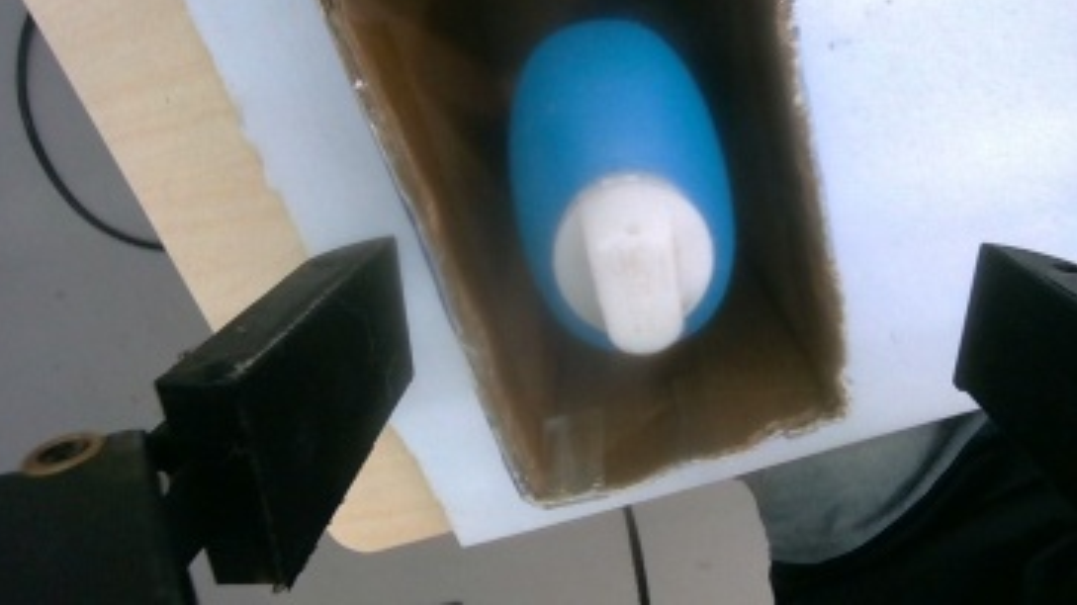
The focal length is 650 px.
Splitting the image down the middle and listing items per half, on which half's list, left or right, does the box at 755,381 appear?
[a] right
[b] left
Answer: a
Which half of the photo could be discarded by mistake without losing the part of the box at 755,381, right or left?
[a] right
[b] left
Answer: b
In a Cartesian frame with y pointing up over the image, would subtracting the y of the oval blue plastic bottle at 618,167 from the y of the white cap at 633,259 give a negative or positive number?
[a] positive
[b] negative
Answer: b
